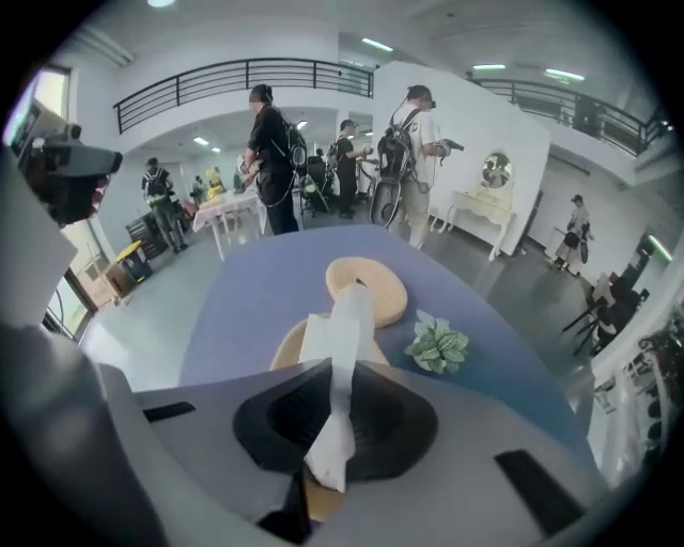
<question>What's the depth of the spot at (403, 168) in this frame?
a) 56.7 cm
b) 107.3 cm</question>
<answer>b</answer>
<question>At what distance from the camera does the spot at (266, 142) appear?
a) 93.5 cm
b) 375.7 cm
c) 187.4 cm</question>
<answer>a</answer>
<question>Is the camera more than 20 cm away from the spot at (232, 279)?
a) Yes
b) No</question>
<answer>a</answer>
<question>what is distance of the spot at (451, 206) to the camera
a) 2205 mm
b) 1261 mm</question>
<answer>a</answer>
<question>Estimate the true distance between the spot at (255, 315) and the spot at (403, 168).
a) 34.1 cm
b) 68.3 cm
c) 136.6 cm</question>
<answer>c</answer>
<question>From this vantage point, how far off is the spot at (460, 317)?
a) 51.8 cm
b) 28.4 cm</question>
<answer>b</answer>
